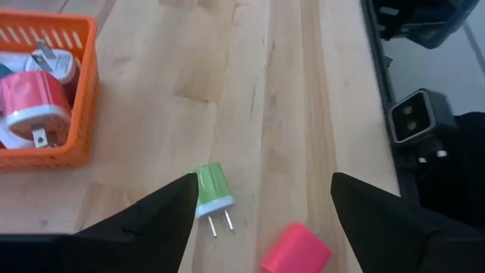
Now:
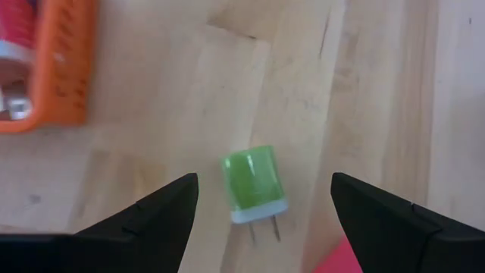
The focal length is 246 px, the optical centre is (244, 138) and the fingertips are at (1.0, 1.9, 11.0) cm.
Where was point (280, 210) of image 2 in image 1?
[228, 203]
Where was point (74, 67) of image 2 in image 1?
[85, 122]
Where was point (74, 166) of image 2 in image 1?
[75, 196]
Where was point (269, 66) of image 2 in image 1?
[218, 118]
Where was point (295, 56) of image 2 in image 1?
[235, 111]
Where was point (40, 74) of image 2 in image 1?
[73, 121]
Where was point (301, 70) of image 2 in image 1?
[240, 119]
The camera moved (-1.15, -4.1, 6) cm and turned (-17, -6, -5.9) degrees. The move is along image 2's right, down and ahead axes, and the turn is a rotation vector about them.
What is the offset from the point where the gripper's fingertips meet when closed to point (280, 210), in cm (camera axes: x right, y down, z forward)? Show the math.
Match in image 1: (228, 203)
Lens distortion: small
Without the rotation = (228, 203) rotated by (17, 6, 5.9) degrees = (251, 128)
Parallax in y = 128 - 210 = -82 px
Pixels from centre = 128 - 138 = -10 px
Depth = (focal length * move down - pixels from centre * move ahead) / parallax = (246 * (-4.1) - (-10) * 6) / (-82) = (-1008.6 - (-60)) / (-82) = -948.6 / (-82) = 11.6 cm
Right of the camera = (x - centre x) * depth / focal length = (280 - 244) * 11.6 / 246 = 1.7 cm
Down from the camera = (y - centre y) * depth / focal length = (210 - 138) * 11.6 / 246 = 3.4 cm
Offset = (right, down, depth) - fingertips = (1.7, 3.4, 11.6) - (1.0, 1.9, 11.0) = (0.7, 1.5, 0.6) cm
Between the fingers? maybe
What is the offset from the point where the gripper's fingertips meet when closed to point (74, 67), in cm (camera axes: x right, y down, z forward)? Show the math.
Match in image 1: (85, 122)
Lens distortion: small
Without the rotation = (85, 122) rotated by (17, 6, 5.9) degrees = (116, 33)
Parallax in x = 116 - 74 = 42 px
Pixels from centre = 116 - 244 = -128 px
Depth = (focal length * move right - pixels from centre * move ahead) / parallax = (246 * (-1.15) - (-128) * 6) / 42 = (-282.9 - (-768)) / 42 = 485.1 / 42 = 11.6 cm
Right of the camera ~ -8.2 cm
Down from the camera ~ -3.4 cm
Offset = (right, down, depth) - fingertips = (-8.2, -3.4, 11.6) - (1.0, 1.9, 11.0) = (-9.2, -5.3, 0.6) cm
Between the fingers? no
